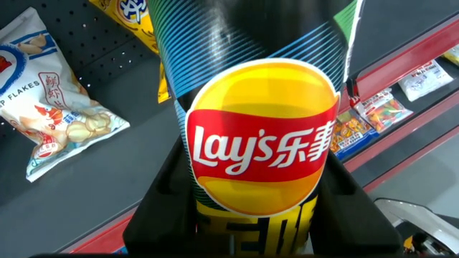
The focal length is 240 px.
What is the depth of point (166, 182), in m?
0.076
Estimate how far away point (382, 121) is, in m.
0.679
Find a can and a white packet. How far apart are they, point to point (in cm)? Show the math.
Can: pixel (255, 53), depth ≈ 4.5 cm
White packet: pixel (429, 77), depth ≈ 70.4 cm
Gap in the image plane ≈ 61.7 cm
Depth gap = 70.4 − 4.5 = 65.9 cm
Straight-line distance = √(gap in the image plane² + depth gap²) = √(61.7² + 65.9²) = 90.3 cm
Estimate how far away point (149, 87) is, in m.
0.430
